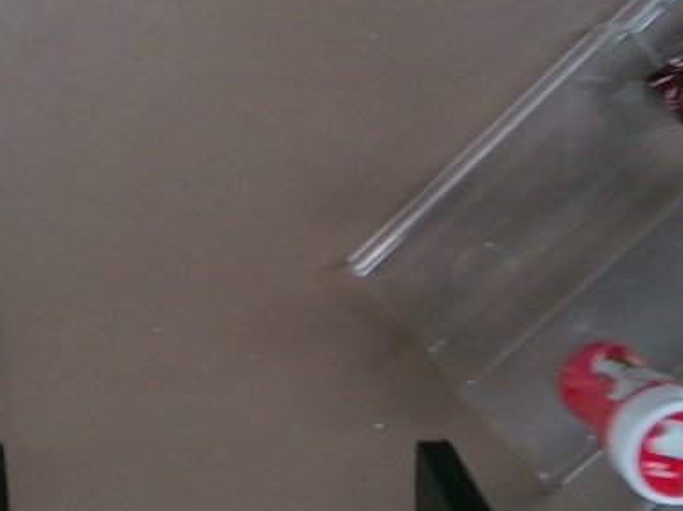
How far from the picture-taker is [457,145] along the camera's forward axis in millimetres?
480

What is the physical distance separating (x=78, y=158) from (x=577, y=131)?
337mm

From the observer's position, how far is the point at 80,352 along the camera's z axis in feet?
1.601

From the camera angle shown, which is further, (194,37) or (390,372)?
(390,372)

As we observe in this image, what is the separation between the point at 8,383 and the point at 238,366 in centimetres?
16.8

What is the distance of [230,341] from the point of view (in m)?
0.498

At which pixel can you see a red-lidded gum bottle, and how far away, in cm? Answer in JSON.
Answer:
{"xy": [649, 428], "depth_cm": 34.9}

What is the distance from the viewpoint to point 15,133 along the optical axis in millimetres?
446

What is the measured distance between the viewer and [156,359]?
495mm

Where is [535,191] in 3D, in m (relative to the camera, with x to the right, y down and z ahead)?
(0.131, -0.045, 0.493)

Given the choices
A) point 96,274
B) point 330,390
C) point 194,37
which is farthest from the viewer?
point 330,390

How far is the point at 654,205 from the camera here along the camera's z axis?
19.83 inches

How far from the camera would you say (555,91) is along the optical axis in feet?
1.567

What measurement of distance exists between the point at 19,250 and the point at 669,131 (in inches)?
17.81

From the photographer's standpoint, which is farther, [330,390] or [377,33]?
[330,390]

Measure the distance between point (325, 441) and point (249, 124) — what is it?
0.237 m

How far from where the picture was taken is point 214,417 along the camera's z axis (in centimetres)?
51.0

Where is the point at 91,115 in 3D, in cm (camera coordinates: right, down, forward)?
(-16.8, -9.4, 44.9)
